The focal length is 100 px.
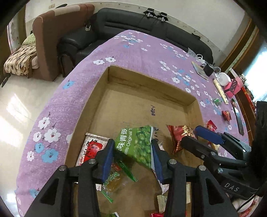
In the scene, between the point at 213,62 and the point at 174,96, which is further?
the point at 213,62

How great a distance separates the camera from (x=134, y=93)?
0.197 m

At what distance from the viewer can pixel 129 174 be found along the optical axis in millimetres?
111

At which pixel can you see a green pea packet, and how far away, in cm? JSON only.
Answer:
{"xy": [138, 145], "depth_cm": 10.3}

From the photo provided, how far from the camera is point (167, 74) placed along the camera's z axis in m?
0.271

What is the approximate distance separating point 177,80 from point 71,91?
277 millimetres

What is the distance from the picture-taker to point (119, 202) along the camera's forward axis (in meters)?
0.100

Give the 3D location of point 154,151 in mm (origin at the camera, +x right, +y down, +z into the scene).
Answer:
(23, 36, 97)

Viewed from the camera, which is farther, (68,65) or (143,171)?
(68,65)

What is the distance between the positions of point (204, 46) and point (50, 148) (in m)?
1.809

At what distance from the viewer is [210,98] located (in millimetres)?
291

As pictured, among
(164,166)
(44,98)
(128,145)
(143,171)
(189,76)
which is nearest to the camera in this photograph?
(164,166)

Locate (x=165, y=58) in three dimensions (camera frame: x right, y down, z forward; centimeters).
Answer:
(12.6, -21.2, 33.2)

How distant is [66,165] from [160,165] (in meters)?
0.093

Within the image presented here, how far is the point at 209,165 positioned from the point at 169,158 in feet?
0.178

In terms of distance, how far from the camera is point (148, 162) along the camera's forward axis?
9.5 centimetres

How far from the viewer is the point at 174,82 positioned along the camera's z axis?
26.2 centimetres

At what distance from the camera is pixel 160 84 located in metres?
0.187
